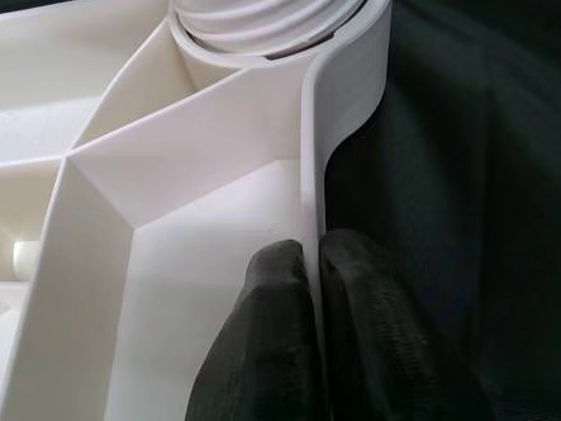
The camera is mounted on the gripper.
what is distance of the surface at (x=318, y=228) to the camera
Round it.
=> 0.10 meters
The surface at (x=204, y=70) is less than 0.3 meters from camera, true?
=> Yes
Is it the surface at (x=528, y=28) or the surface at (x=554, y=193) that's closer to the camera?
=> The surface at (x=554, y=193)
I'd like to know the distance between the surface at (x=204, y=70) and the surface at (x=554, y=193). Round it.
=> 0.10 meters
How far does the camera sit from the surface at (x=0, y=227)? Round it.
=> 0.16 meters
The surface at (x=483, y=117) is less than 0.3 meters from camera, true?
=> Yes
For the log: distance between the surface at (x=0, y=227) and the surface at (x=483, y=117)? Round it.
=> 0.15 meters
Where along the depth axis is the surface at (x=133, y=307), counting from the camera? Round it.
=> 0.15 meters
